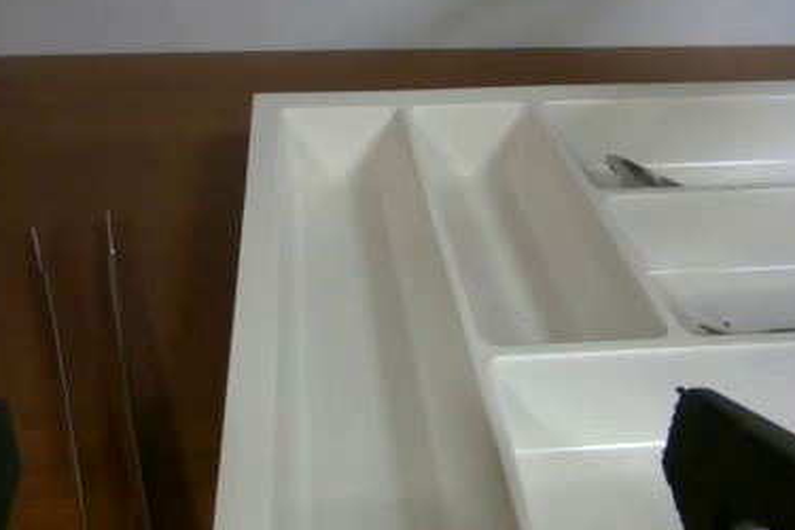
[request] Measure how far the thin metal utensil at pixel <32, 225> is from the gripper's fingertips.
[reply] approx. 35 cm
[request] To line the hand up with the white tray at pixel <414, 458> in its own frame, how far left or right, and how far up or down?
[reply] 3 cm to the right / 15 cm down
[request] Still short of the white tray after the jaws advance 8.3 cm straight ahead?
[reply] yes
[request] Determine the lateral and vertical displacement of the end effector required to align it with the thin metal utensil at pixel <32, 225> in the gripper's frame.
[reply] 18 cm to the left / 12 cm down
